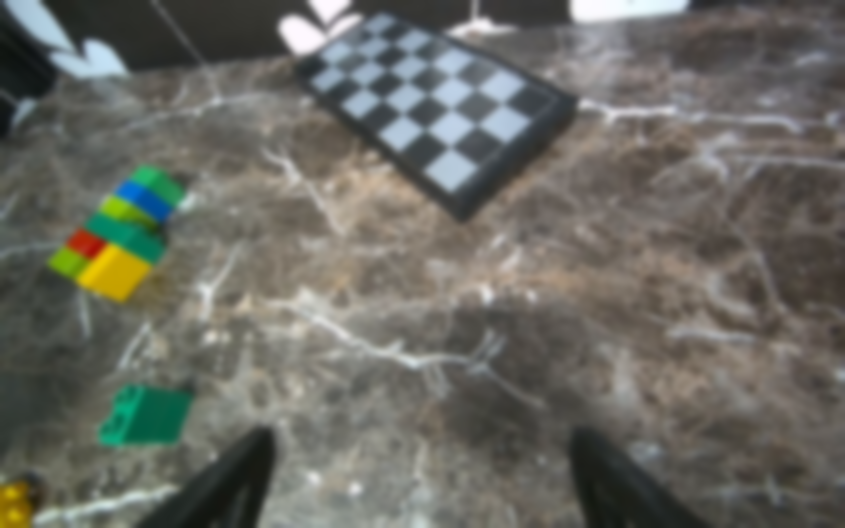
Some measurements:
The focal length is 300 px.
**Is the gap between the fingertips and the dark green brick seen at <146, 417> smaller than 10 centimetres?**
Nope

